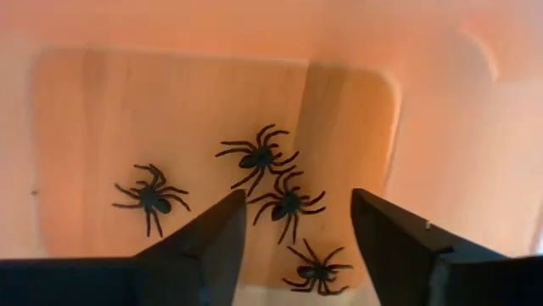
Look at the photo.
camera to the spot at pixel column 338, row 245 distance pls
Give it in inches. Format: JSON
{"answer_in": 5.3}
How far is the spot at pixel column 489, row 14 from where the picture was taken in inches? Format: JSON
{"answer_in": 4.5}
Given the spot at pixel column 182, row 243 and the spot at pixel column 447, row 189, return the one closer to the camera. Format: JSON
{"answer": "spot at pixel column 182, row 243"}
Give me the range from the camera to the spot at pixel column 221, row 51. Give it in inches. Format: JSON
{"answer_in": 4.7}
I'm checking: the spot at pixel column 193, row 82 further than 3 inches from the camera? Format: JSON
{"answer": true}
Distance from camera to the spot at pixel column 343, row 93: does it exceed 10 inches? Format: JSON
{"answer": false}
